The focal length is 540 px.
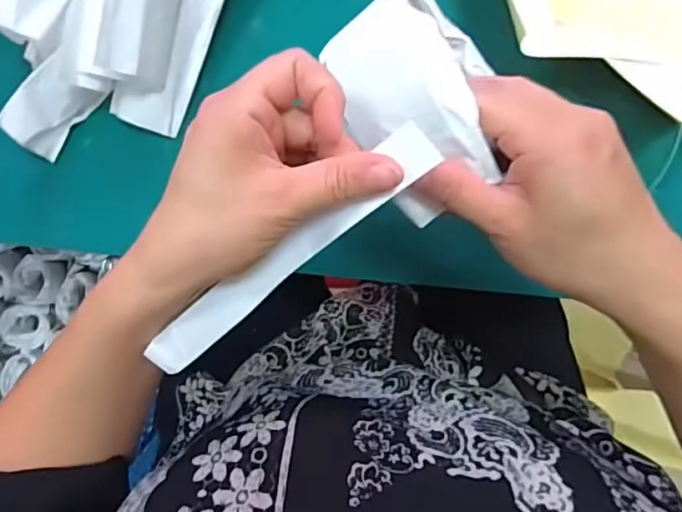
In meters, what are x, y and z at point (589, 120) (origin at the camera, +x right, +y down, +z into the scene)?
(0.097, -0.055, 0.241)

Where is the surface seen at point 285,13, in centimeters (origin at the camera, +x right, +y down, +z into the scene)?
(-4.0, -17.2, 37.9)

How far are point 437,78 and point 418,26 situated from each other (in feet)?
0.111

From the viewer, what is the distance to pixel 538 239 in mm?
250

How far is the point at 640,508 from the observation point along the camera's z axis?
250mm

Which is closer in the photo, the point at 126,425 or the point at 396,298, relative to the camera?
the point at 126,425

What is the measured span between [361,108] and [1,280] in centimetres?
100.1

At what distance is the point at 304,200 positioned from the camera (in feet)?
0.736

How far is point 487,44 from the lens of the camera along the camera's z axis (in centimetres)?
33.8

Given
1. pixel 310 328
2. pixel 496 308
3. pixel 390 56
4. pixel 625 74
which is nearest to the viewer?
pixel 390 56

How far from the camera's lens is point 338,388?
330 mm

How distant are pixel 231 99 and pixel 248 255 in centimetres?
6.5

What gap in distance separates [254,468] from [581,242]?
167 mm

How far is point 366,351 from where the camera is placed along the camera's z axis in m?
0.443

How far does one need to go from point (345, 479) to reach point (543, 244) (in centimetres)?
12.9

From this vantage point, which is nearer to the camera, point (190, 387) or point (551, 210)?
point (551, 210)

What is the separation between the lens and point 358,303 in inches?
19.30

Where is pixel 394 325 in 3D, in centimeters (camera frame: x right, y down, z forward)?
(4.0, 5.7, 46.8)

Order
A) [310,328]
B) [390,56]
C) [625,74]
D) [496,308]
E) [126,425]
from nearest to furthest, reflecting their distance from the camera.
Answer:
[390,56]
[126,425]
[625,74]
[310,328]
[496,308]

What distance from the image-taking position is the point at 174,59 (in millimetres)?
355

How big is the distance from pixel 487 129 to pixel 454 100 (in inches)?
0.77

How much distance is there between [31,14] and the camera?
0.317 metres

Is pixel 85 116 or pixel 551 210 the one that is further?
pixel 85 116
